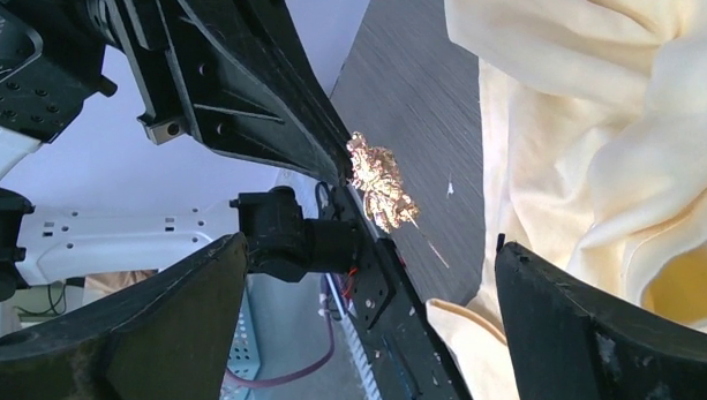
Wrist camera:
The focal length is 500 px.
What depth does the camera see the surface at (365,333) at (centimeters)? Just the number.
55.7
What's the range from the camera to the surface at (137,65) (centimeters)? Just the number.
22.1
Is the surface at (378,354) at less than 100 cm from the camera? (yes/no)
Yes.
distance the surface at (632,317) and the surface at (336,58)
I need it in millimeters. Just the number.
729
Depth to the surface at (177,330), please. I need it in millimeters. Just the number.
99
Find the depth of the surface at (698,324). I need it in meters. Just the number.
0.191
